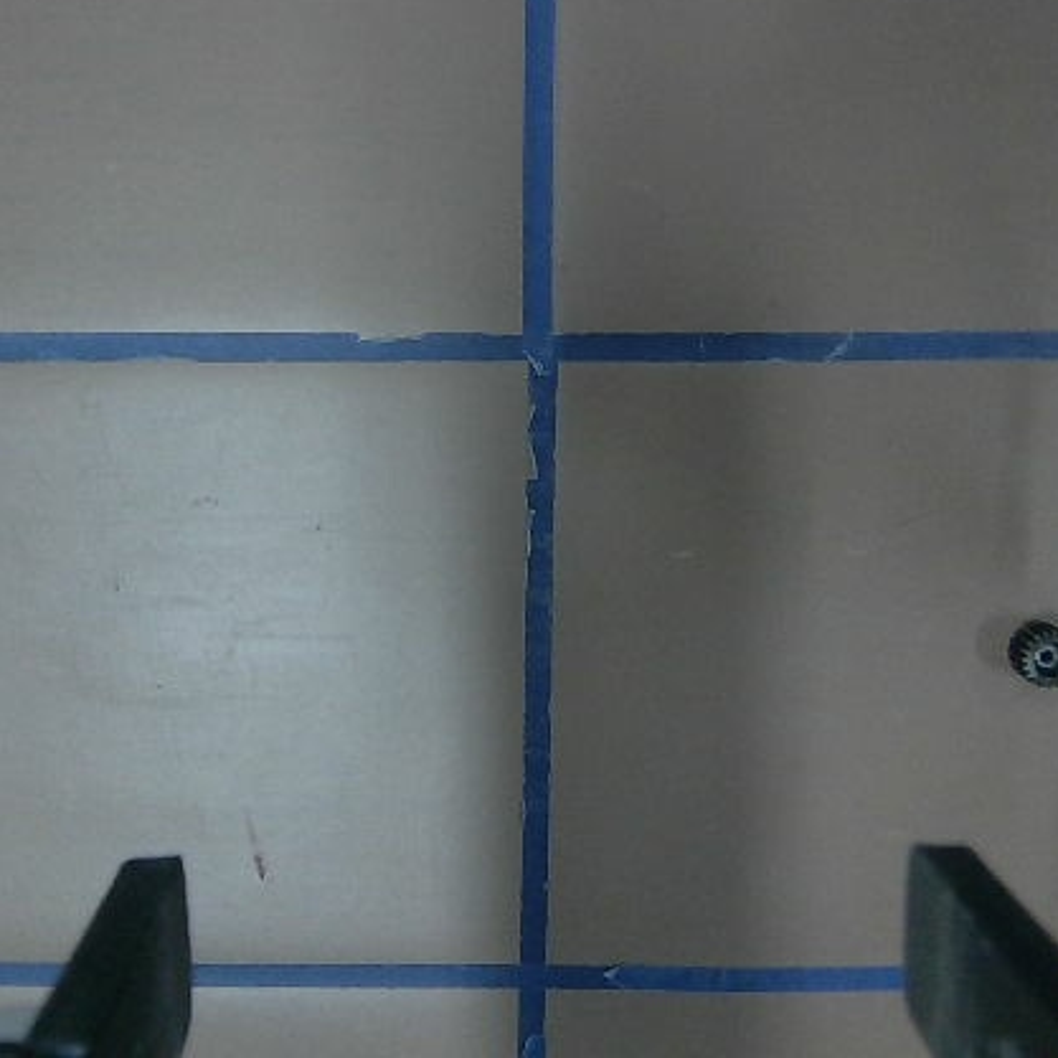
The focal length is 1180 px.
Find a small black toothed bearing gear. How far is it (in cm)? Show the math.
Pixel: (1041, 650)
Endpoints: (1030, 681), (1057, 627)
Size in pixels = sqrt((1057 - 1030)**2 + (681 - 627)**2) = 60 px
True size ~ 2.2 cm
Depth = focal length * true size / size in pixels = 1180 * 2.2 / 60 = 43.3 cm
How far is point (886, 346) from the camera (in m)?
0.408
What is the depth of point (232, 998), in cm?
45.1
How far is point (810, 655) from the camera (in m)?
0.427
